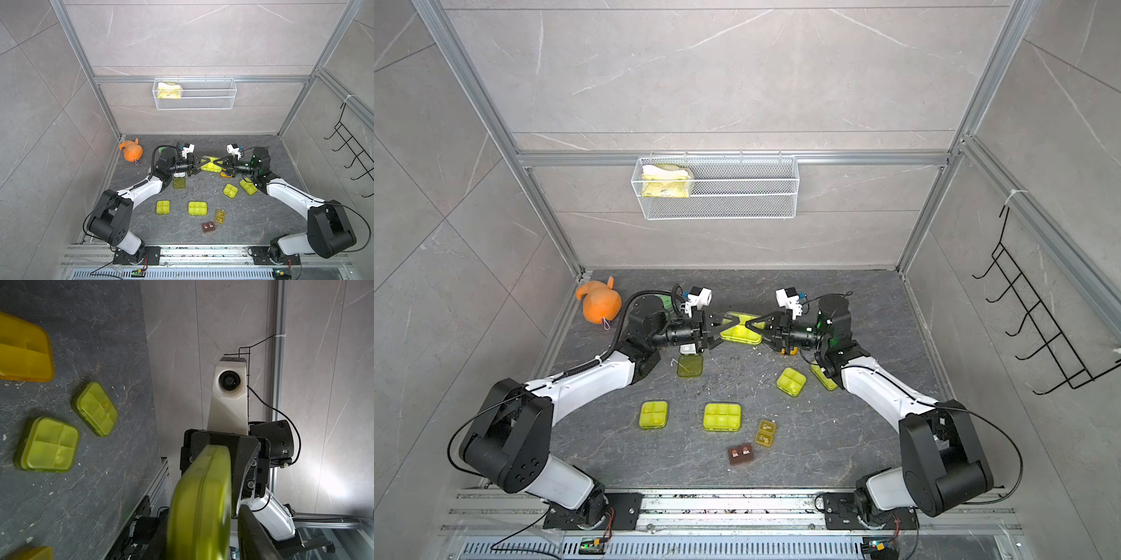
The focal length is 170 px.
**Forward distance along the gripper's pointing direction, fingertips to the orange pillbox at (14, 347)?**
around 15.3 cm

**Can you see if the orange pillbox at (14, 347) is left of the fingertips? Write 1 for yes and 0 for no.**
1

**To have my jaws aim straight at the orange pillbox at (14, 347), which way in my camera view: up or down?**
up

